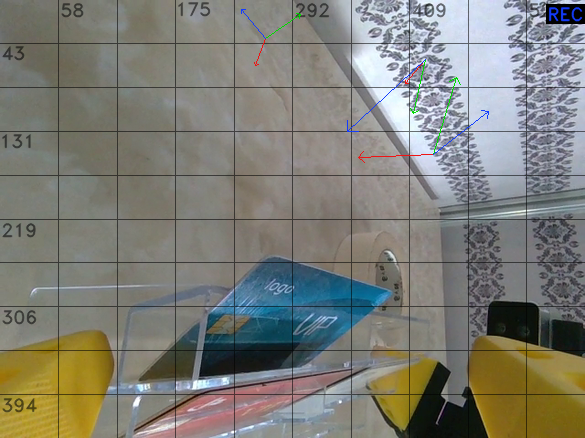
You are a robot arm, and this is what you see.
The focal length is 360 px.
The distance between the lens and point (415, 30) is 397 mm.
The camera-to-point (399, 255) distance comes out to 404 mm.
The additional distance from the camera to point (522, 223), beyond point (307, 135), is 428 mm.
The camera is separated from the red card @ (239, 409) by 123 mm.
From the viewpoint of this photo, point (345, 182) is 391 mm away.
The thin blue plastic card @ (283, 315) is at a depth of 110 mm.
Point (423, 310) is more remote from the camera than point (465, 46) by 180 mm.
